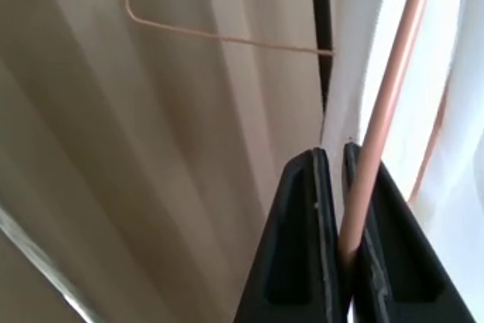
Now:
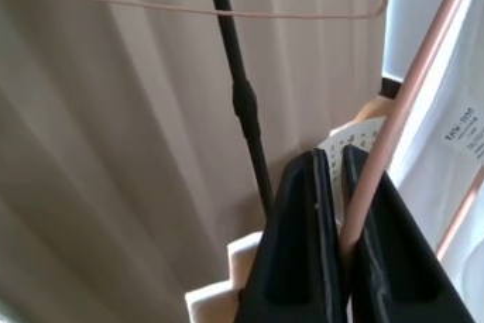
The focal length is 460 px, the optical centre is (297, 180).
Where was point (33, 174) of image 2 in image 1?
[122, 172]
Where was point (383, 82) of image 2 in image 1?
hidden
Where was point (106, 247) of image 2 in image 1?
[176, 249]
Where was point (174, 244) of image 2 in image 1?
[240, 257]
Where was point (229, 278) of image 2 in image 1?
hidden
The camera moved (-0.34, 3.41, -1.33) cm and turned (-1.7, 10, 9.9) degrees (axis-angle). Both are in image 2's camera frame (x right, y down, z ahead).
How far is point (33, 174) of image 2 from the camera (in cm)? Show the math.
Same point in image 1: (122, 172)
Lens distortion: small
With the camera's turn undone = (122, 172) rotated by (1.7, -10, -9.9) degrees = (23, 197)
Parallax in y = 197 - 174 = 23 px
Pixels from centre = 197 - 180 = 17 px
Depth = (focal length * move down - pixels from centre * move ahead) / parallax = (460 * 3.41 - 17 * (-1.33)) / 23 = (1568.6 - (-22.61)) / 23 = 1591.21 / 23 = 69.2 cm
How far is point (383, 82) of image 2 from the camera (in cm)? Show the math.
Same point in image 1: hidden, so can't triangulate
Depth by eye ~ 173.8 cm
